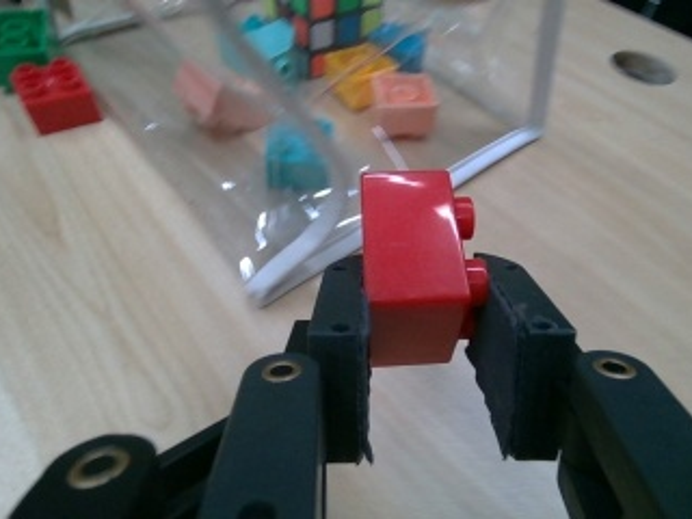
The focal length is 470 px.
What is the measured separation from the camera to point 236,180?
24.3cm

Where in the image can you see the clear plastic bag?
(282, 163)

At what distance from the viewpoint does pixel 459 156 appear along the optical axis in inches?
10.42

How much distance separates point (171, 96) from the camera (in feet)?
0.930

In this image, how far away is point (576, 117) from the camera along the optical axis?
0.976ft

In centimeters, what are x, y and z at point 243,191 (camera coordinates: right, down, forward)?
(-5.0, -3.4, 23.9)

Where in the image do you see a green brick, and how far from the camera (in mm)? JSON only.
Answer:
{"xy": [14, 40], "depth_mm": 271}

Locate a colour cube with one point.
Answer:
(325, 20)

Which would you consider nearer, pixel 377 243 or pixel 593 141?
pixel 377 243

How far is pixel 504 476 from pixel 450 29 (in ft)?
1.074

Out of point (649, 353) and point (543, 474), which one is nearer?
point (543, 474)

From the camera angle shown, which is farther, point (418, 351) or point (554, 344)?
point (418, 351)

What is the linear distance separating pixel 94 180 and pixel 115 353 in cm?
9.9

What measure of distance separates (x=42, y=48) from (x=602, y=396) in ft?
1.026

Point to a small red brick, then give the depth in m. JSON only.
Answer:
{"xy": [57, 94], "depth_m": 0.248}

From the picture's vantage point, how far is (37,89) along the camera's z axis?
244 millimetres

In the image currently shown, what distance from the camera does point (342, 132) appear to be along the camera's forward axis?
272 millimetres

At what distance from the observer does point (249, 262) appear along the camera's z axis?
212 millimetres

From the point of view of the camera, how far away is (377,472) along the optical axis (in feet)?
0.524

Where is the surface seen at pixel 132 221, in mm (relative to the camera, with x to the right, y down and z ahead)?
(-97, -17, 224)

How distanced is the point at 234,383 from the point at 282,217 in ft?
0.277
